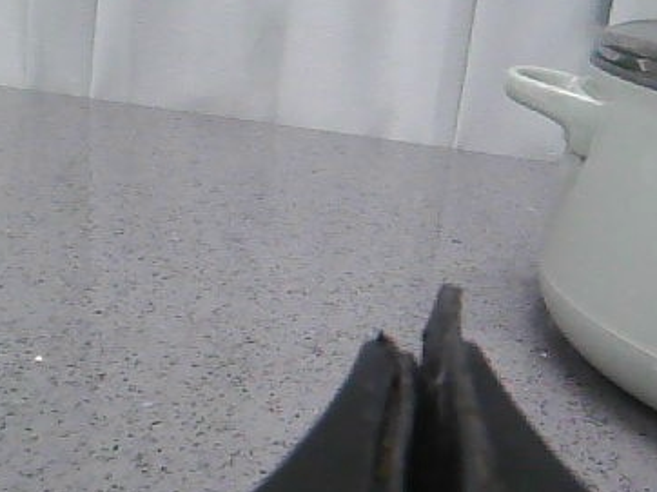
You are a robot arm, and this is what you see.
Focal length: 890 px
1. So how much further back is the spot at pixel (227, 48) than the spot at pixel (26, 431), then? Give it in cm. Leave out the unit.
46.2
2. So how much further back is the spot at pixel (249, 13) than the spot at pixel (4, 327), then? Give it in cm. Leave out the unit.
38.2
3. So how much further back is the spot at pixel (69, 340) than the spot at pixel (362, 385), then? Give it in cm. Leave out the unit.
26.0
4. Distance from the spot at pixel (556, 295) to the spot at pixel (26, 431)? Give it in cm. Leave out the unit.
20.9
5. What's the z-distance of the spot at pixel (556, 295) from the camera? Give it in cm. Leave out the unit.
37.4
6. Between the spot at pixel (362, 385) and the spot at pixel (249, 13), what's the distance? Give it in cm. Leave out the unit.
68.7
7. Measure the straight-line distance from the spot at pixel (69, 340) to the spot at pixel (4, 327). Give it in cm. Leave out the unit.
2.8
